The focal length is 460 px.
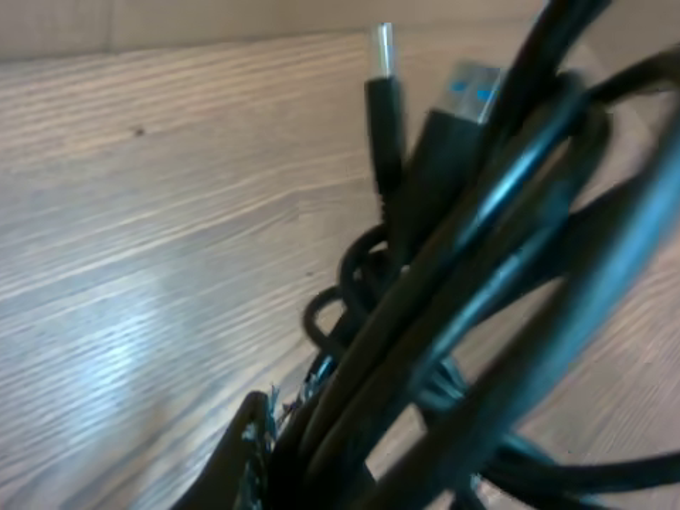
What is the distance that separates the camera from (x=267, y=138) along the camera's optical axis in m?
0.374

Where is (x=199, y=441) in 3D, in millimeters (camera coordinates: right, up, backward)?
(-82, -108, -260)

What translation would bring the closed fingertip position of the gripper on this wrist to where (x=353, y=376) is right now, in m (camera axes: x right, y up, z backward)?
(0.012, 0.013, 0.016)

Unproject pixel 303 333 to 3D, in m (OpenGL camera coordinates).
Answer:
(-0.026, -0.055, -0.320)

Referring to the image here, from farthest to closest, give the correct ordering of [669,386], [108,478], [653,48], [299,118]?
[653,48] → [669,386] → [299,118] → [108,478]

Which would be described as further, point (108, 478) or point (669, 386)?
point (669, 386)

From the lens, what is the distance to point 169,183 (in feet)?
1.034

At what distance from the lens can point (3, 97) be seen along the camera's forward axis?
0.280 meters

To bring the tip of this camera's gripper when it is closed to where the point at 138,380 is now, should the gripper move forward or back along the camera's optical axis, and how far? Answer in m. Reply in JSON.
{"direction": "forward", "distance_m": 0.162}

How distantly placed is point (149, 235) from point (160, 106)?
0.356 feet

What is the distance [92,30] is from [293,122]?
6.55 inches

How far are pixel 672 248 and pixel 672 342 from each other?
149mm

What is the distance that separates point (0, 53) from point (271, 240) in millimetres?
220

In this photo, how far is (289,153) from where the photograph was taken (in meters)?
0.380

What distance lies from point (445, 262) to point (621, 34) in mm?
842

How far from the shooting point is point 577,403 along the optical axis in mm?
426

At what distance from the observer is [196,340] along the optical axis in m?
0.282

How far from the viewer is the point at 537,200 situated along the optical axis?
78mm

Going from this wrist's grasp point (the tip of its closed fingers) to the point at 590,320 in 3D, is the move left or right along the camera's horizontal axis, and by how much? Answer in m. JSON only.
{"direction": "right", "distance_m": 0.041}

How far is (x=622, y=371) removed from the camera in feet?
1.558

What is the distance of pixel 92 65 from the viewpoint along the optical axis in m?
0.321

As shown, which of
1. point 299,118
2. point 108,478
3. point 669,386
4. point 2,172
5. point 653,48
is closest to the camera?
point 108,478

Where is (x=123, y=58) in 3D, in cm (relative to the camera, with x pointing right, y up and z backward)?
(-16.5, 15.0, -33.6)

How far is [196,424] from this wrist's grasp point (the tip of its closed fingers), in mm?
196

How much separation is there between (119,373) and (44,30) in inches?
9.18

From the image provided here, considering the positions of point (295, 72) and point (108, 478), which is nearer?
point (108, 478)

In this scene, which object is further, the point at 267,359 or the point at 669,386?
the point at 669,386
